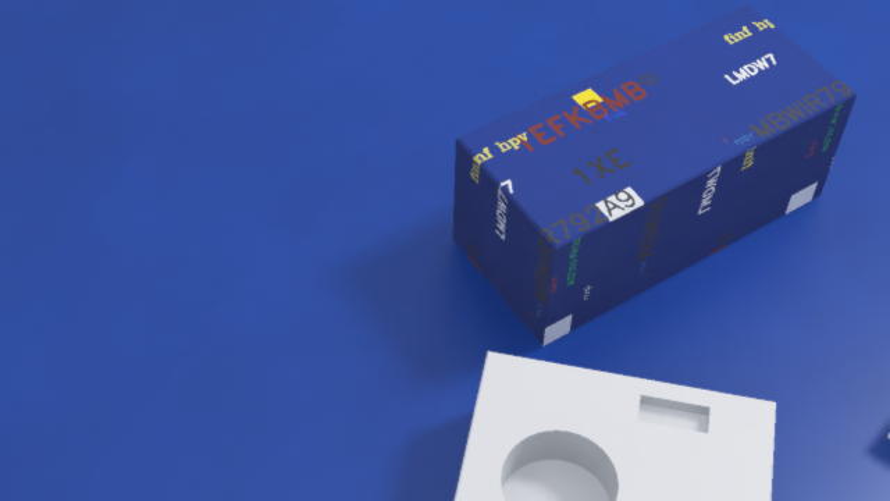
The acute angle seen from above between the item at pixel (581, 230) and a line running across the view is 33 degrees.
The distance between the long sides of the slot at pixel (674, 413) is 0.9 cm.
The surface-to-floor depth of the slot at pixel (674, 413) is 0.5 cm.
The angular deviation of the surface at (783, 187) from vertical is 0 degrees.
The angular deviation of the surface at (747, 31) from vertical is 90 degrees.
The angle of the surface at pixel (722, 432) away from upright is 90 degrees.
